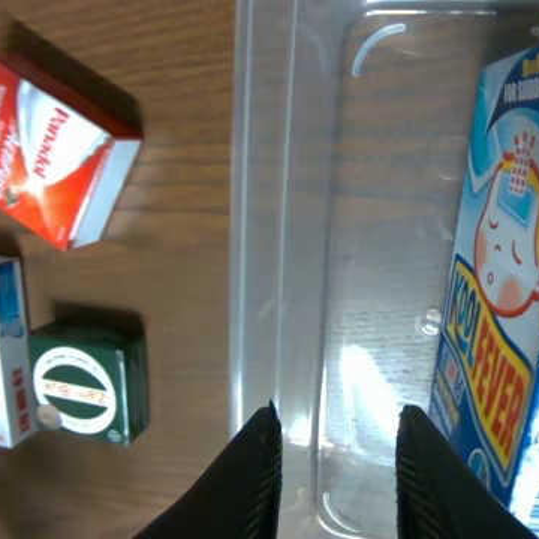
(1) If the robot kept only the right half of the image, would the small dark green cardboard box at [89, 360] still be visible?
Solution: no
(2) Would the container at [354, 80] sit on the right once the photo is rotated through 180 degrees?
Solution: no
